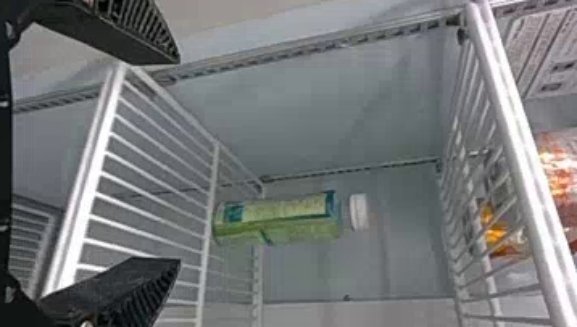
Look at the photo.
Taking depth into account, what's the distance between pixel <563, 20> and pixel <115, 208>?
0.735 m
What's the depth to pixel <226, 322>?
0.517 m
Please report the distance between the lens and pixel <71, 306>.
0.128 m
